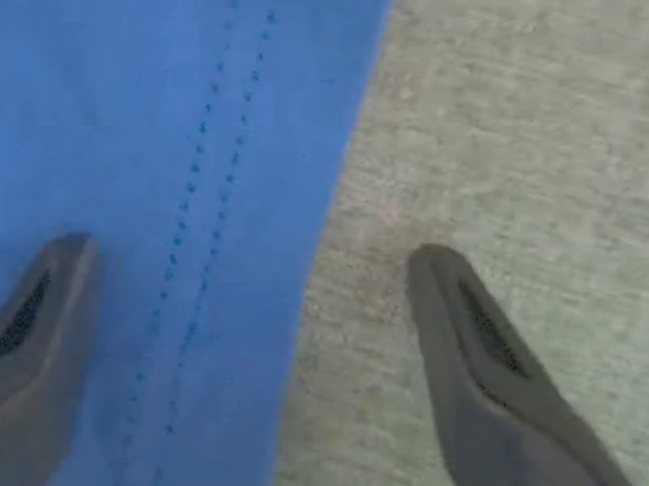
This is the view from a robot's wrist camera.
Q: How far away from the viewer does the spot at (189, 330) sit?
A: ~10.7cm
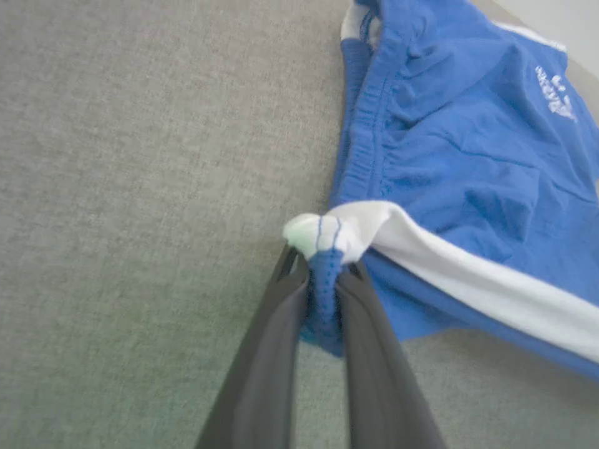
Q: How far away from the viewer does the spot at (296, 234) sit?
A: ~8.9cm
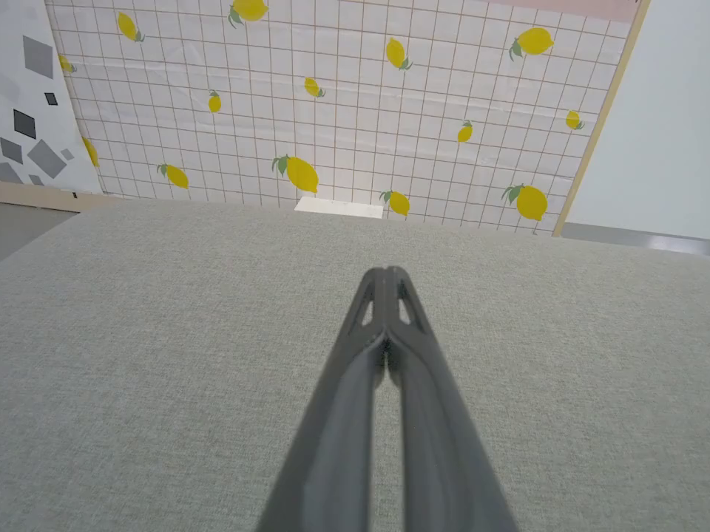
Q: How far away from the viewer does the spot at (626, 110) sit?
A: ~88.1cm
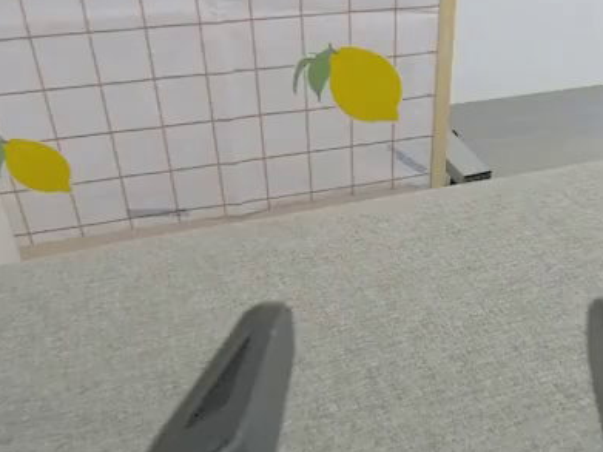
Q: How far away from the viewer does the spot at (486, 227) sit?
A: ~29.8cm
